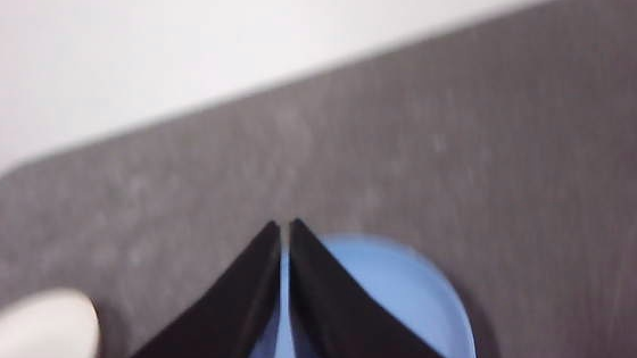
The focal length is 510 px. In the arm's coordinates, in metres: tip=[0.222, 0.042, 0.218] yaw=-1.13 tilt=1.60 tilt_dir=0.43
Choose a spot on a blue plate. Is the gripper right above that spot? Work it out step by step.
Blue plate: at (410, 298)
Where the gripper would land: below the picture
Gap right in the picture ≈ 0.010 m
Gap up in the picture ≈ 0.167 m
Picture right, in the arm's axes = (cos(yaw), sin(yaw)) = (cos(-1.13), sin(-1.13)) = (0.427, -0.904)
Picture up, in the arm's axes = (-sin(yaw), cos(yaw)) = (0.904, 0.427)
Move = gap right · picture right + gap up · picture up = 0.010 · (0.427, -0.904) + 0.167 · (0.904, 0.427) = (0.155, 0.062) m
Target = tip + move = (0.222, 0.042) + (0.155, 0.062) = (0.377, 0.104) m
Distance to move = √(0.155² + 0.062²) = 0.167 m
Lined up (within 0.02 m)? 0.167 ≥ 0.02, so no
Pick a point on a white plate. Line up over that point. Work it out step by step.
White plate: at (23, 338)
Where the gripper would land: below the picture
Gap right in the picture ≈ -0.324 m
Gap up in the picture ≈ 0.262 m
Picture right, in the arm's axes = (cos(yaw), sin(yaw)) = (cos(-1.13), sin(-1.13)) = (0.427, -0.904)
Picture up, in the arm's axes = (-sin(yaw), cos(yaw)) = (0.904, 0.427)
Move = gap right · picture right + gap up · picture up = -0.324 · (0.427, -0.904) + 0.262 · (0.904, 0.427) = (0.099, 0.405) m
Target = tip + move = (0.222, 0.042) + (0.099, 0.405) = (0.321, 0.447) m
Distance to move = √(0.099² + 0.405²) = 0.417 m
Lined up before the move (within 0.02 m)? 0.417 ≥ 0.02, so no
